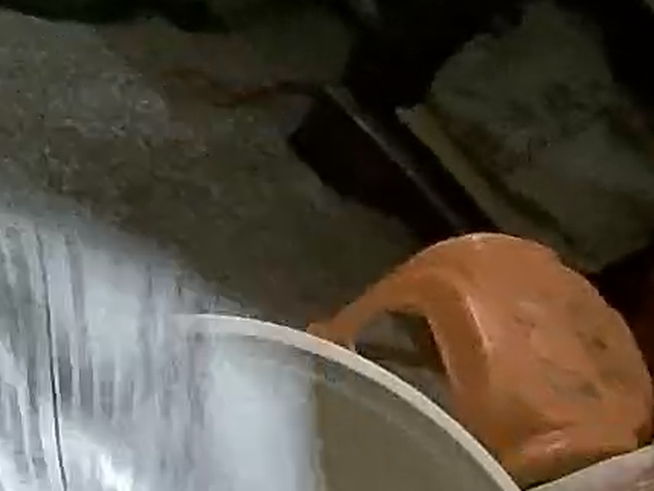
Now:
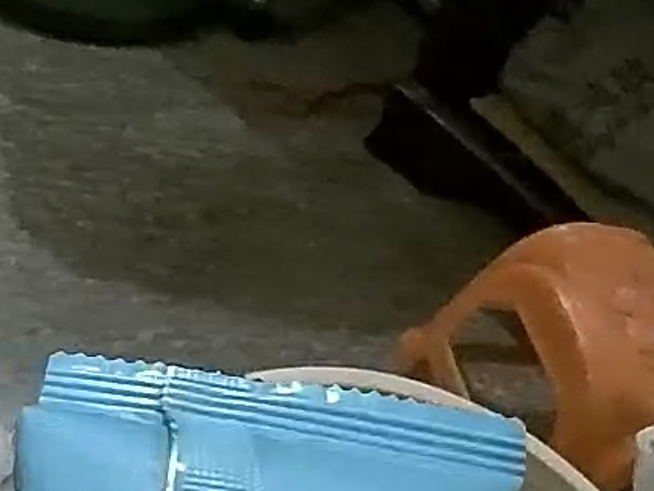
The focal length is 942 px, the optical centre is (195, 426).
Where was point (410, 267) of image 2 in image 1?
[316, 264]
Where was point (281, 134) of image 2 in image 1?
[205, 123]
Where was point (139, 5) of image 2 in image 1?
out of view
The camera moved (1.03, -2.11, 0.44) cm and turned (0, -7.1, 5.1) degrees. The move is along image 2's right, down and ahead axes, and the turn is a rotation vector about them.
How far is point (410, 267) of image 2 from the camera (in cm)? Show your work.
Match in image 1: (316, 264)
Lens distortion: too large to triangulate
Depth ≈ 93.1 cm
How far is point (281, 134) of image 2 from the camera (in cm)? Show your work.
Match in image 1: (205, 123)
Lens distortion: too large to triangulate
Depth ≈ 99.1 cm
